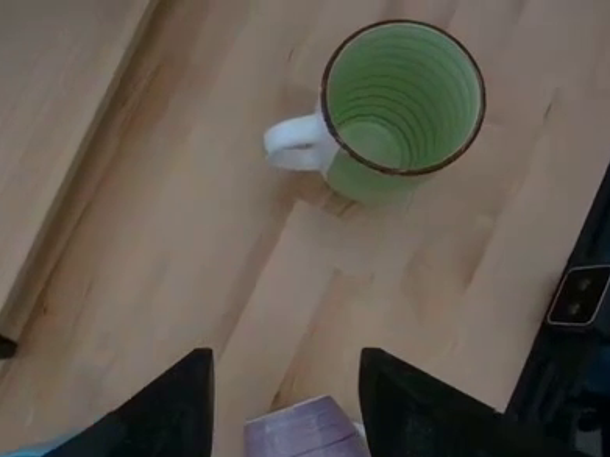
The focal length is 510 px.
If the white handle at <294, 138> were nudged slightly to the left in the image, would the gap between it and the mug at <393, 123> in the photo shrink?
no
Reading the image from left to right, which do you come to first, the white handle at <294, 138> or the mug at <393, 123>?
the white handle
